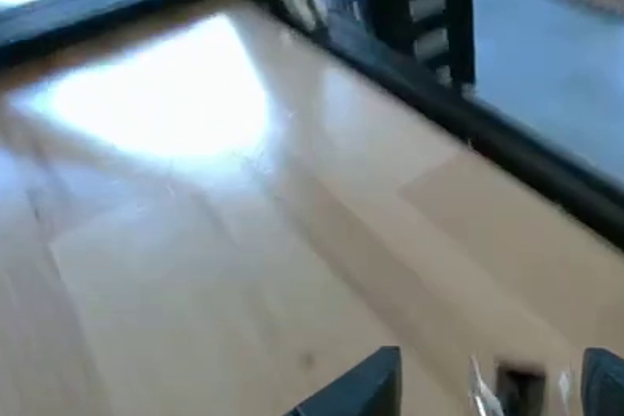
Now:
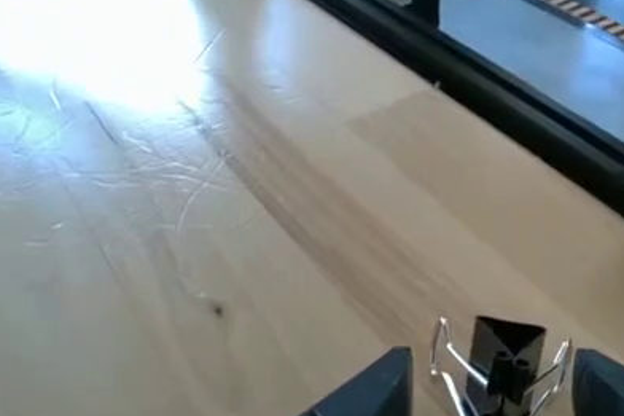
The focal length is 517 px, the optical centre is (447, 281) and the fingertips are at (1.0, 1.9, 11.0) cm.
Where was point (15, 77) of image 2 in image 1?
[141, 175]
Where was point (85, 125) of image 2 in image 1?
[195, 210]
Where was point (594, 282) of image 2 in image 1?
[603, 320]
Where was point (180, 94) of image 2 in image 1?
[260, 174]
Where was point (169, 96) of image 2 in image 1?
[251, 177]
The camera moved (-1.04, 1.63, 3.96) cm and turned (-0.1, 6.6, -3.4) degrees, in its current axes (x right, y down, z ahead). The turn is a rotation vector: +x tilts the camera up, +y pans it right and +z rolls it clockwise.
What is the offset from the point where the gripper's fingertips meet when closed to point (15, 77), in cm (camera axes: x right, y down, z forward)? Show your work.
In image 1: (141, 175)
Lens distortion: small
Without the rotation = (141, 175) rotated by (0.1, -6.6, 3.4) degrees = (62, 144)
Disparity in y = 144 - 77 = 67 px
Pixels from centre = 144 - 281 = -137 px
Depth = (focal length * move down - pixels from centre * move ahead) / disparity = (517 * 1.63 - (-137) * 3.96) / 67 = (842.71 - (-542.52)) / 67 = 1385.23 / 67 = 20.7 cm
Right of the camera ~ -17.5 cm
Down from the camera ~ -8.3 cm
Offset = (right, down, depth) - fingertips = (-17.5, -8.3, 20.7) - (1.0, 1.9, 11.0) = (-18.5, -10.2, 9.7) cm
Would the fingertips close on that exact spot? no
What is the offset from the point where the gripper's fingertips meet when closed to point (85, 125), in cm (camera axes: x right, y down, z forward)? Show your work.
In image 1: (195, 210)
Lens distortion: small
Without the rotation = (195, 210) rotated by (0.1, -6.6, 3.4) degrees = (122, 187)
Disparity in y = 187 - 125 = 62 px
Pixels from centre = 187 - 281 = -94 px
Depth = (focal length * move down - pixels from centre * move ahead) / disparity = (517 * 1.63 - (-94) * 3.96) / 62 = (842.71 - (-372.24)) / 62 = 1214.95 / 62 = 19.6 cm
Right of the camera ~ -13.9 cm
Down from the camera ~ -6.0 cm
Offset = (right, down, depth) - fingertips = (-13.9, -6.0, 19.6) - (1.0, 1.9, 11.0) = (-14.9, -7.9, 8.6) cm
Would the fingertips close on that exact spot? no
